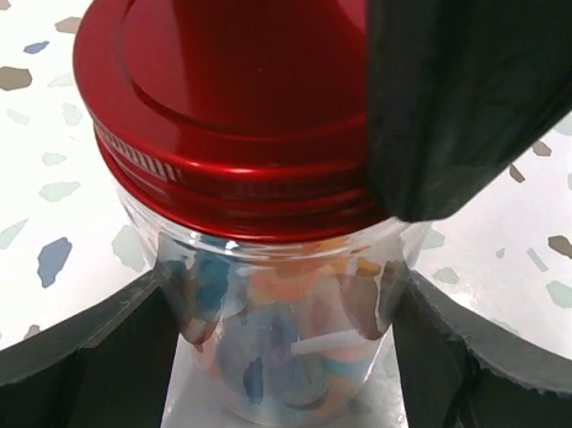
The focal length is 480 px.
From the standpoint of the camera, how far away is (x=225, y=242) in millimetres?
66

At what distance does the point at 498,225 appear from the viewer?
195mm

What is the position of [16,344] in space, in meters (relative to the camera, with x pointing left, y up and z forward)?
(0.049, -0.024, 0.090)

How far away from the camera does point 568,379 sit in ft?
0.209

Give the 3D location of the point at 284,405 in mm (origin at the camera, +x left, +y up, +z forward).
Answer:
(0, -51, 131)

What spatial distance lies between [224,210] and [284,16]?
32mm

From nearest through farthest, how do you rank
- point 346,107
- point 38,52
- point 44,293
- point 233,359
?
1. point 346,107
2. point 233,359
3. point 44,293
4. point 38,52

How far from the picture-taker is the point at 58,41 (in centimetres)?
23.5

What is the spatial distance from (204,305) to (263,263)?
0.026 m

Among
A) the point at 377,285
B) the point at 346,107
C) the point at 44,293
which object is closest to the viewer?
the point at 346,107

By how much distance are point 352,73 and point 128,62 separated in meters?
0.031

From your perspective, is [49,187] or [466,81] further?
[49,187]

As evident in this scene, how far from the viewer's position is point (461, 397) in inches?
3.11

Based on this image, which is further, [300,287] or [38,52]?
[38,52]

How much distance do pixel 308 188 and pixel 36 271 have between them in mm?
160

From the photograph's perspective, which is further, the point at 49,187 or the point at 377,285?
the point at 49,187

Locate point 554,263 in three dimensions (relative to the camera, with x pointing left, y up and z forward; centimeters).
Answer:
(-10.8, -2.0, 18.8)

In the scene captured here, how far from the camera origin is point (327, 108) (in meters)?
0.061

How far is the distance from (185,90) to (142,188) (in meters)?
0.015

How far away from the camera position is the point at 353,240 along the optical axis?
0.067 m

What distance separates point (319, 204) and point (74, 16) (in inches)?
9.23

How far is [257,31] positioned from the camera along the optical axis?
0.069 m

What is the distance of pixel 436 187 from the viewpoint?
5.2 centimetres
